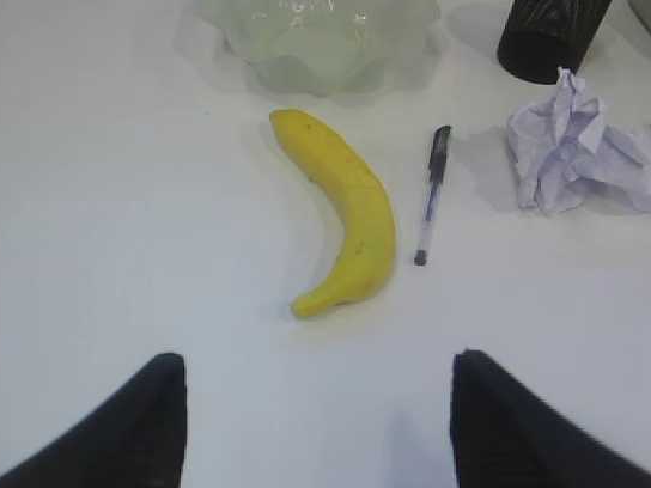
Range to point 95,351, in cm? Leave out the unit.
36.7

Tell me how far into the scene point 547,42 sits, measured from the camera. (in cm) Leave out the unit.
53.8

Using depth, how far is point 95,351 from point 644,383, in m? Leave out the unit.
0.347

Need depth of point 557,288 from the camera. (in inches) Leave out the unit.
16.7

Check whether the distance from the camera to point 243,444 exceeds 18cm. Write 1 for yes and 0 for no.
1

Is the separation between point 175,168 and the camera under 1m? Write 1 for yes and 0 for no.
1

